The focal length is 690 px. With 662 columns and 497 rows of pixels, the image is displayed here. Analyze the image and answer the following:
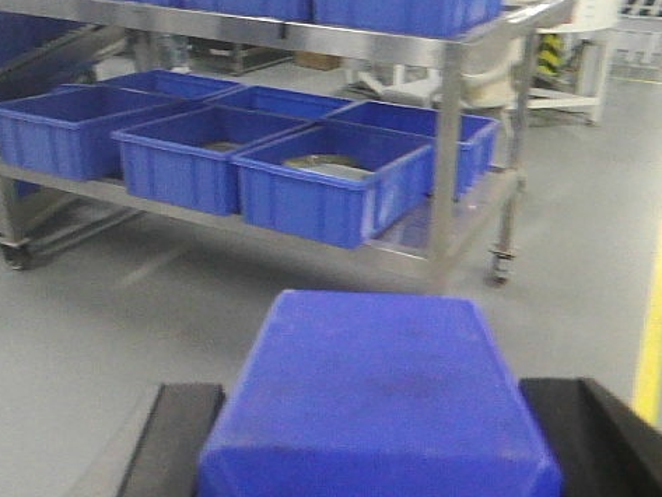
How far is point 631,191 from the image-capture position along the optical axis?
3.063 m

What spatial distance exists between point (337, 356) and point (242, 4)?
1.713 meters

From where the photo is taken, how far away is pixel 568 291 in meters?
2.246

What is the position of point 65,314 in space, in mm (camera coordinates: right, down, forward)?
(-779, 193, 2107)

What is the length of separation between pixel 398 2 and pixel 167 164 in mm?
752

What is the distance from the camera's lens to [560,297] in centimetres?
221.8

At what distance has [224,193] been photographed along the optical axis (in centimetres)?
182.0

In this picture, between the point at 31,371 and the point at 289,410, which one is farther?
the point at 31,371

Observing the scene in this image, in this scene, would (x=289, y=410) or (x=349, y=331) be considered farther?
(x=349, y=331)

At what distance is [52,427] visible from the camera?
166.5cm

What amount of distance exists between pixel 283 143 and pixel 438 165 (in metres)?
0.586

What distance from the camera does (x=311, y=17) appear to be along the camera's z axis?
165.3 centimetres

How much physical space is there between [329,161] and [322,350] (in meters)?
1.933

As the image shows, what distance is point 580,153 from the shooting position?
3.514m

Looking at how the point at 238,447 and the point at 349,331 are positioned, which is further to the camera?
the point at 349,331

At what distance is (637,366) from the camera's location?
188.9 cm

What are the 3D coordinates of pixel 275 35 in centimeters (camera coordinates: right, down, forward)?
(-12.9, -49.7, 162.6)
